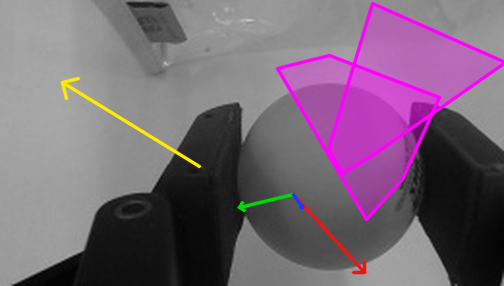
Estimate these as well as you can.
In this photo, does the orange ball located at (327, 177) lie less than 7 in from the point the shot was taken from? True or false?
true
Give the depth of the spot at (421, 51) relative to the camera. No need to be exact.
8 in
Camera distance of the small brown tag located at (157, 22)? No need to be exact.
8 in
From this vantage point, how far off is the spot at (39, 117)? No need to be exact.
10 in
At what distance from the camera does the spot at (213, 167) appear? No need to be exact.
3 in
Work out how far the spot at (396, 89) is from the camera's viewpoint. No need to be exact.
8 in
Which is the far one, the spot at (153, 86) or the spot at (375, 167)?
the spot at (153, 86)
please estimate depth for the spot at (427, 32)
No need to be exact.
8 in
